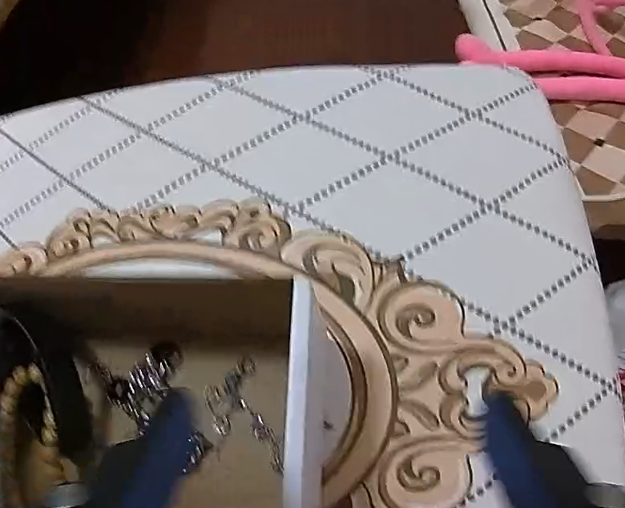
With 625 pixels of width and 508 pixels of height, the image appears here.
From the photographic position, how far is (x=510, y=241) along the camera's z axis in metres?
0.244

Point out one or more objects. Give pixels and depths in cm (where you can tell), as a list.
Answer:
- open cardboard box (300, 445): 14.5 cm
- wooden bead bracelet (27, 436)

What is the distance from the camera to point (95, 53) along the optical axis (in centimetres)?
110.1

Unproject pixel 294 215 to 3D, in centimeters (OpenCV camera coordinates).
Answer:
(-1.0, -2.1, 26.7)

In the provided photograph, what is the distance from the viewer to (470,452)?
0.659ft

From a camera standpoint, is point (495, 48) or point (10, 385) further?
point (495, 48)

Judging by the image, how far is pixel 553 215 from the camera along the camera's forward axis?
248 mm

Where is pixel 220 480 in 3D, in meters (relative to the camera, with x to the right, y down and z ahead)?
(-0.043, 0.103, 0.207)

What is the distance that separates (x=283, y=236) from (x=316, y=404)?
0.341ft

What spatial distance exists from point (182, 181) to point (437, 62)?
814 mm

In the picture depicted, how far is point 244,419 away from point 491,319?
127 millimetres

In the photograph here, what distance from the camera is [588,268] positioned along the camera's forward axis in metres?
0.231

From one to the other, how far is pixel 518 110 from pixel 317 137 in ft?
0.421

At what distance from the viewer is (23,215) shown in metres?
0.298

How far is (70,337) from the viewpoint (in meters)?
0.246

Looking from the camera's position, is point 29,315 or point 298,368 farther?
point 29,315

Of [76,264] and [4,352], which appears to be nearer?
[4,352]

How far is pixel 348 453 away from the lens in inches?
8.19
